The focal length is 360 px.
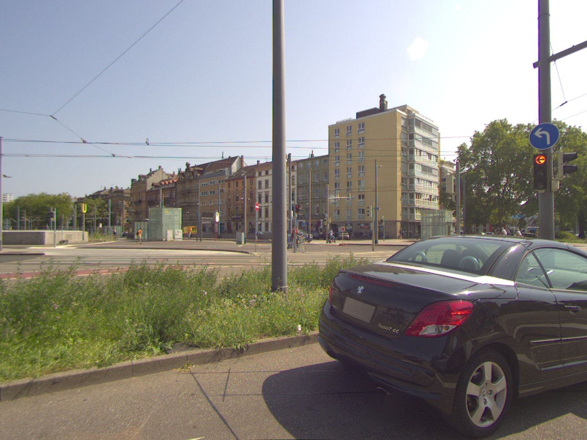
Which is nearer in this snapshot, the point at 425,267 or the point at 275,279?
the point at 425,267

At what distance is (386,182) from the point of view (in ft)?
219

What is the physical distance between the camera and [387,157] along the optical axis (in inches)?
2620

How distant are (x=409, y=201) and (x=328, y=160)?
18746 mm

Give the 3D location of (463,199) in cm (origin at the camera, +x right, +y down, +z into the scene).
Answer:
(2889, -329, 6094)

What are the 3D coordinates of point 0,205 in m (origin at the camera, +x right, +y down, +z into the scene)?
(-19.12, -0.89, 23.77)

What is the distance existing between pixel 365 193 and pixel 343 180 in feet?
19.8

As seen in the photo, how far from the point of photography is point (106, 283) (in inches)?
244

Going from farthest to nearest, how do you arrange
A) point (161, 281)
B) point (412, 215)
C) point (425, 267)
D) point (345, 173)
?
1. point (345, 173)
2. point (412, 215)
3. point (161, 281)
4. point (425, 267)

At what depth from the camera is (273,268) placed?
6497 mm

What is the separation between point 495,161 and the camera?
5885 centimetres

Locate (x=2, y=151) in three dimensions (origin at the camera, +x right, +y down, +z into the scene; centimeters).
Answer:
(-1892, -424, 2366)

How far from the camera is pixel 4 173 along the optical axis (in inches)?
952

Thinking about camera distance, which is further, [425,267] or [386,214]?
[386,214]

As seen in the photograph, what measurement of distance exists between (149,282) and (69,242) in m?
34.8

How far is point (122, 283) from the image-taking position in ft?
21.0

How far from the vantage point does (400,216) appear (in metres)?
66.7

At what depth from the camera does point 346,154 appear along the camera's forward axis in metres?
72.9

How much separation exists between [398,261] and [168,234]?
46.5m

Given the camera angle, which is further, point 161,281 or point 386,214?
point 386,214

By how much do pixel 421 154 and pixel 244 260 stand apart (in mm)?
62855

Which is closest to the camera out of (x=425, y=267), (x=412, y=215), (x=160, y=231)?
(x=425, y=267)

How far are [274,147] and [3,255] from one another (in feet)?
65.0
